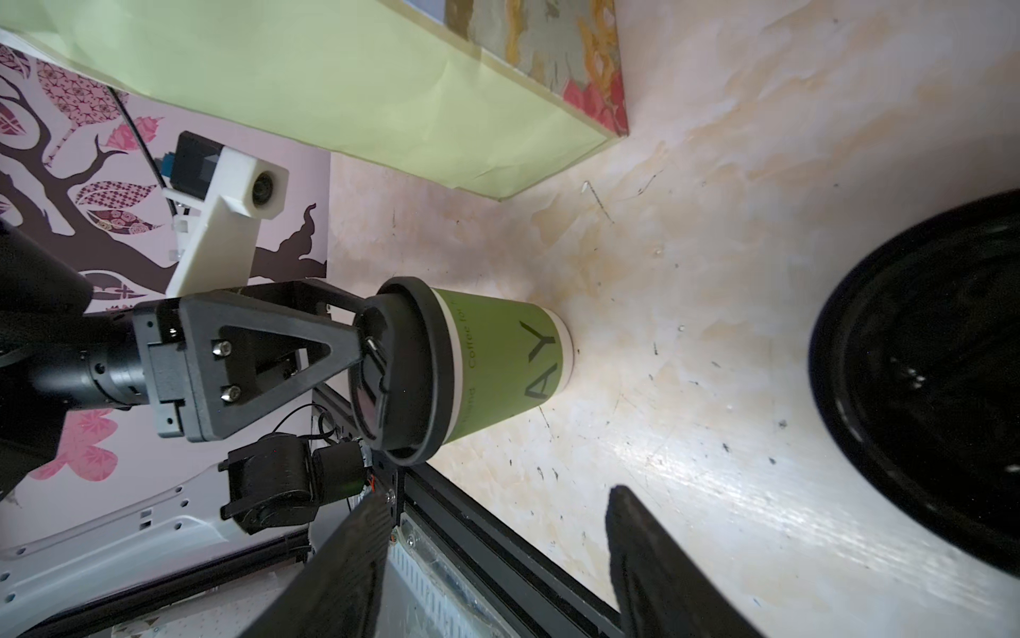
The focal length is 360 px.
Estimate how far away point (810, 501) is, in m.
0.143
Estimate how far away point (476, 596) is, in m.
0.298
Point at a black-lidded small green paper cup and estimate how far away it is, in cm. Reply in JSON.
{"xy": [469, 360], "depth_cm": 16.6}
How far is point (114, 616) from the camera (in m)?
0.536
